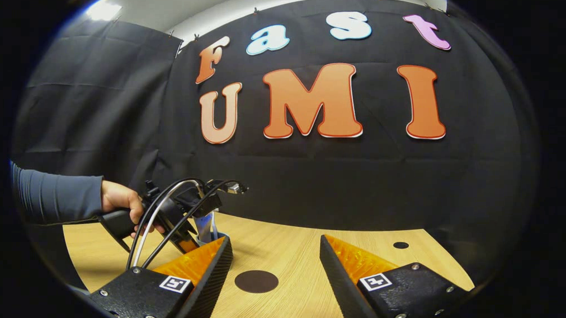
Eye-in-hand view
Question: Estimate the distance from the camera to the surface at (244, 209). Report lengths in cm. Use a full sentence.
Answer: The surface at (244, 209) lies at roughly 70.1 cm from the camera.

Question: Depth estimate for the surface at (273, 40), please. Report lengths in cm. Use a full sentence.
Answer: The distance between the lens and the surface at (273, 40) is 60.9 cm.

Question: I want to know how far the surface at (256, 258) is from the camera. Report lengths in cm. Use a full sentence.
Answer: The camera's distance to the surface at (256, 258) comes out to 36.8 cm.

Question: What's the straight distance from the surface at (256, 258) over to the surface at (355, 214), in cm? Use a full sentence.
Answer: Measured point to point, the surface at (256, 258) and the surface at (355, 214) are 33.9 cm apart.

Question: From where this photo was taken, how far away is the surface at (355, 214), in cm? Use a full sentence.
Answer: The scene depth at the surface at (355, 214) is 51.6 cm.

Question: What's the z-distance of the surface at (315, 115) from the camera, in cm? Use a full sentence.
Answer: The surface at (315, 115) sits 54.0 cm from the camera.

